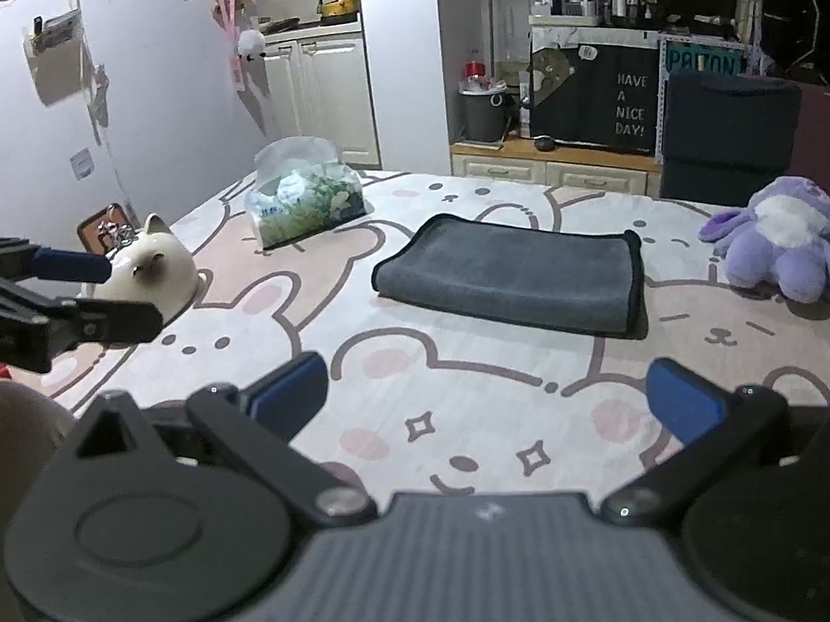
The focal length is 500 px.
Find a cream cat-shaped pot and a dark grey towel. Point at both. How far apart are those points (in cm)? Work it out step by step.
Cream cat-shaped pot: pixel (155, 269), depth ≈ 52.7 cm
Dark grey towel: pixel (560, 281), depth ≈ 57.6 cm
Offset across the image ≈ 51.1 cm
Depth offset = 57.6 − 52.7 = 4.9 cm
Distance = √(offset across the image² + depth offset²) = √(51.1² + 4.9²) = 51.3 cm
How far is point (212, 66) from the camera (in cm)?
113.9
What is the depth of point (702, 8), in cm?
213.9
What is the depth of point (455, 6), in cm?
232.4
